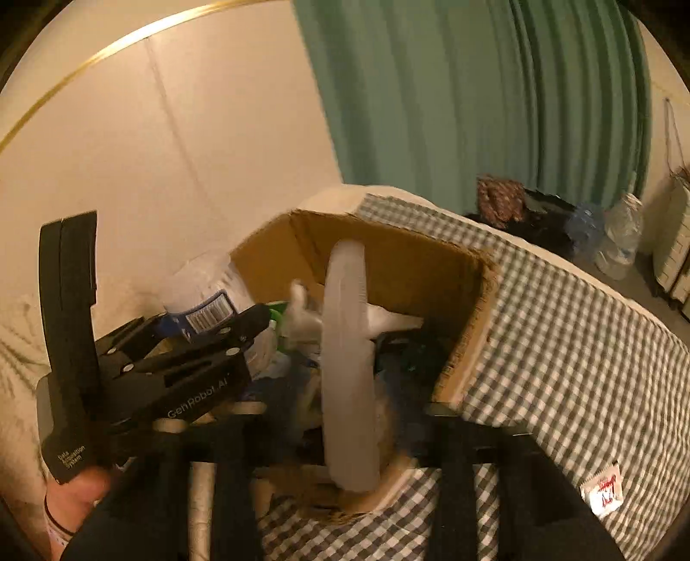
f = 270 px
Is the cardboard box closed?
No, it's open.
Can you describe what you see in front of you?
I see an open cardboard box of assorted items on a checked cloth, with a black gripper holding a white container on the left, another gripper's jaws in the foreground and a green curtain behind.
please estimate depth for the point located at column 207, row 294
approx. 0.150 metres
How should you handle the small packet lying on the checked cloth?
Pinch it gently by an edge.
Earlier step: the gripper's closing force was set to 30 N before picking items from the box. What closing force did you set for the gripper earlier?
I set the closing force to 30 N.
